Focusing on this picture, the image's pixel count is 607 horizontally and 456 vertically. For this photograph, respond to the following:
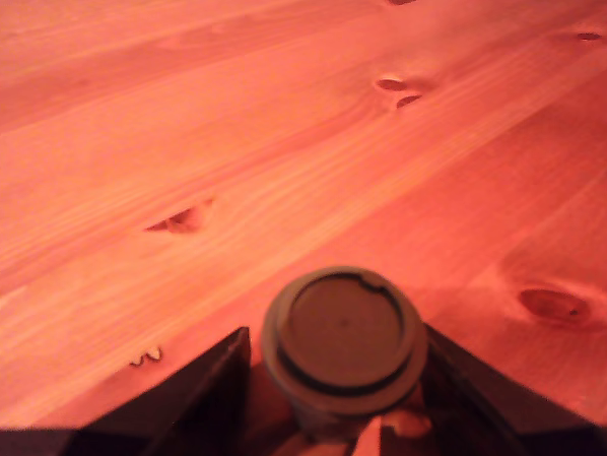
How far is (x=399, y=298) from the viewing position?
4.18 inches

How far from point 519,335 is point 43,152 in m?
0.198

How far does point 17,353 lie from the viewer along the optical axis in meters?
0.133

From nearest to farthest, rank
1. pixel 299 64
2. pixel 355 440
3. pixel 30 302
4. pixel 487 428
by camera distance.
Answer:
pixel 487 428
pixel 355 440
pixel 30 302
pixel 299 64

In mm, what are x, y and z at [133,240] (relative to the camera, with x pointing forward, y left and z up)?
(166, 61, -4)

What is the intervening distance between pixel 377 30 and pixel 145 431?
0.939 feet

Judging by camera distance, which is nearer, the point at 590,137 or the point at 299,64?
the point at 590,137

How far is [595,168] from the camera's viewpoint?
0.207m

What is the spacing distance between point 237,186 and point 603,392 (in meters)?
0.144

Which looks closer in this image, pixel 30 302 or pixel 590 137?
pixel 30 302

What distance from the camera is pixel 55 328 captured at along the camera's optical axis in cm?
14.0

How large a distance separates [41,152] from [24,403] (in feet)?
0.377

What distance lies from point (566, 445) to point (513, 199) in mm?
147

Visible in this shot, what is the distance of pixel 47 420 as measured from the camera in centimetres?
12.0

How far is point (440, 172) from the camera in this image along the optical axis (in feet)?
0.659

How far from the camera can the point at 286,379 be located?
0.096 m

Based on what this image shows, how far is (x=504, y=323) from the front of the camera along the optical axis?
0.482 feet

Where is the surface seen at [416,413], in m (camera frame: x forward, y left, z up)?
(0.125, -0.031, -0.051)

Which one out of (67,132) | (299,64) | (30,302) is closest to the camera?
(30,302)

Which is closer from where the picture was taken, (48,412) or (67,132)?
(48,412)

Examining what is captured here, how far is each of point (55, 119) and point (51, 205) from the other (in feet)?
0.198

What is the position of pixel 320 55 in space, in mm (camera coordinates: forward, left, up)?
(274, -10, 102)

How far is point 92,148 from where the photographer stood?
20.2 cm
